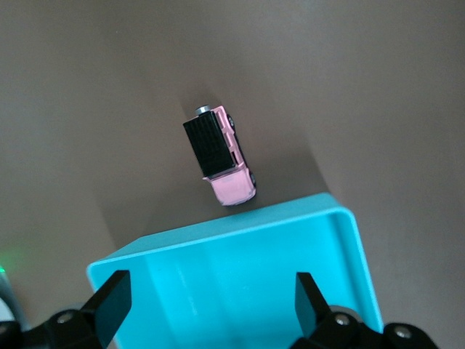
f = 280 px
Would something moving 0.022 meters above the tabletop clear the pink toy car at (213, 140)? No
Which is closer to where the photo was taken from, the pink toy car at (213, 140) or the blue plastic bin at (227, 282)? The pink toy car
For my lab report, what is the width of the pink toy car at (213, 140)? 0.054 meters
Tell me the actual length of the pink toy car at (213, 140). 0.130 meters
